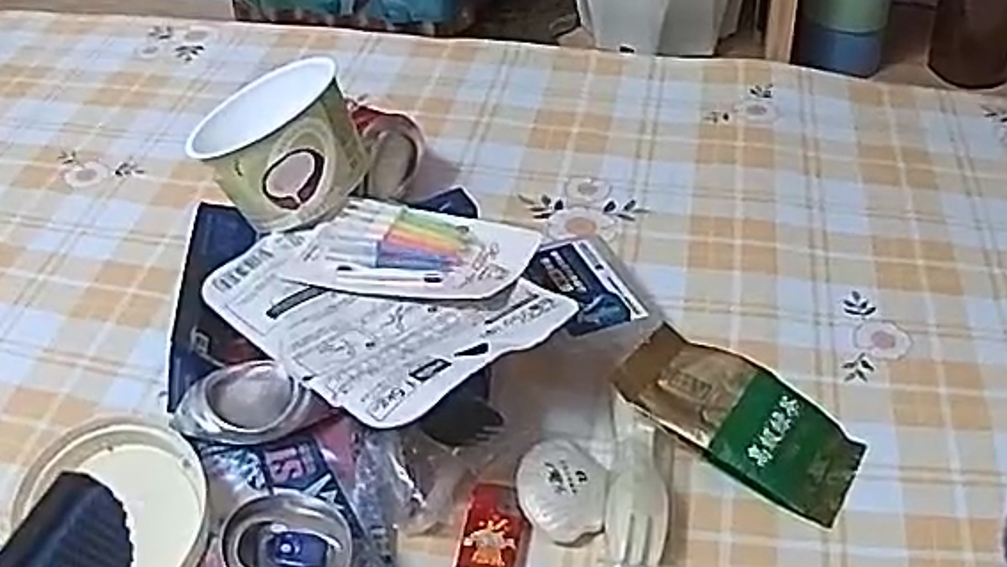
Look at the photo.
### If the camera had to dodge the paper cup, which way should it dodge, right or left? Answer in JSON.
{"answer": "right"}

### Because of the paper cup, which side of the frame is the risky lane, right or left? Answer in JSON.
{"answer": "left"}

